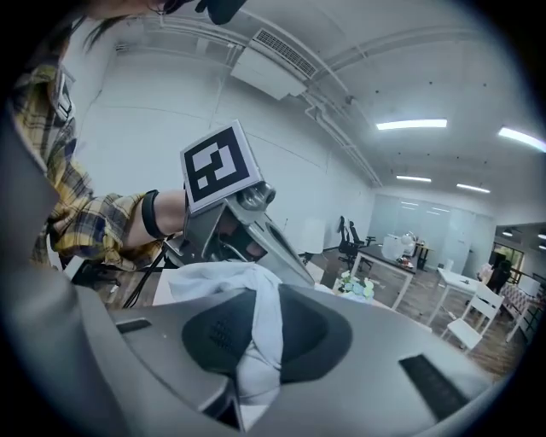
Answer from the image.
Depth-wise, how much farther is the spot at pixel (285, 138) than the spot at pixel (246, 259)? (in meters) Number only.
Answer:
1.9
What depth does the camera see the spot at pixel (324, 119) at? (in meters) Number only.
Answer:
1.8
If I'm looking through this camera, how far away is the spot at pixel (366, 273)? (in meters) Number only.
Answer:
2.3
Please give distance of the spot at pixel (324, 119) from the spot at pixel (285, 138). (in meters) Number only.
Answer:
0.8
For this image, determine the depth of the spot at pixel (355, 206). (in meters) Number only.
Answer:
4.0
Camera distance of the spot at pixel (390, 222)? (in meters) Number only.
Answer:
3.9
